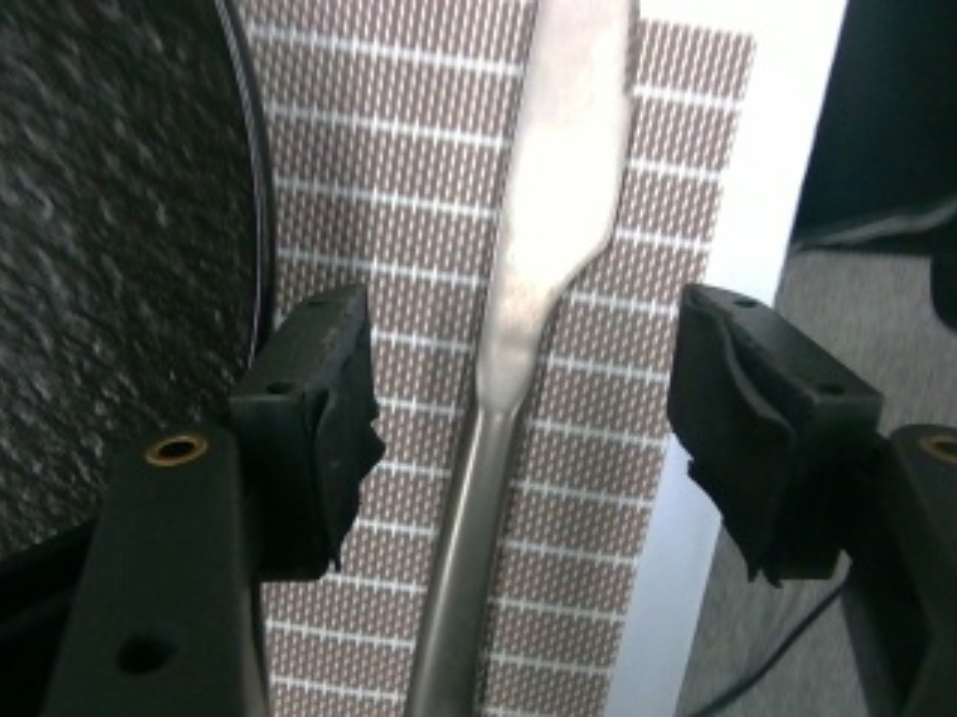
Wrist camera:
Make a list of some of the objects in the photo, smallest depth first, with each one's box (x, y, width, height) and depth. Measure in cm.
woven placemat: [242, 0, 512, 717]; 11.8 cm
silver butter knife: [407, 0, 227, 717]; 11.9 cm

